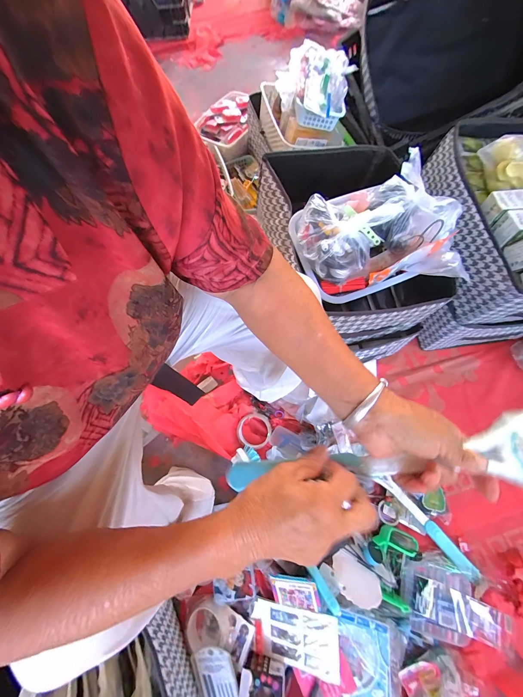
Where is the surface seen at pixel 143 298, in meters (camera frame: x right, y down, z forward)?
(-0.093, -0.040, 0.213)

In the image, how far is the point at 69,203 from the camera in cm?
14.0

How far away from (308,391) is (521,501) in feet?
1.90

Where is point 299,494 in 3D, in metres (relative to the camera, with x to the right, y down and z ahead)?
(0.030, 0.117, 0.216)

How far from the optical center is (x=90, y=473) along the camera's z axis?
0.31 metres

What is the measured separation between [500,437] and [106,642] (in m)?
0.43

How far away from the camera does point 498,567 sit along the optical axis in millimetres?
598

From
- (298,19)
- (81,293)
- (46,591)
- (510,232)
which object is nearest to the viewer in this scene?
(81,293)

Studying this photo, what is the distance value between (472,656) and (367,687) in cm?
22.4

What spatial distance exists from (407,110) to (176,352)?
1090 millimetres

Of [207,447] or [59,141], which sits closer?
[59,141]

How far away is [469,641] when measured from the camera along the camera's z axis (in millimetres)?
543

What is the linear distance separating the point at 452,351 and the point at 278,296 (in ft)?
2.44

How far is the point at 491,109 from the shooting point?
744 millimetres

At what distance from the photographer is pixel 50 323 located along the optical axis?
0.16 metres

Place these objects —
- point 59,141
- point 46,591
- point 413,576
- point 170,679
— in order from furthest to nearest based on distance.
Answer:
1. point 413,576
2. point 170,679
3. point 46,591
4. point 59,141

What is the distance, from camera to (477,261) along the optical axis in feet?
1.79

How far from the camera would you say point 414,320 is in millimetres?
571

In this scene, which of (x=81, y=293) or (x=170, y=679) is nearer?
(x=81, y=293)

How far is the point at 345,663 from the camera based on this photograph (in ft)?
1.71

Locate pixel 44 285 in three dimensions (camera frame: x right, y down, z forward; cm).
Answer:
(-10.8, -3.2, 13.4)

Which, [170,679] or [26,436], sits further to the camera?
[170,679]
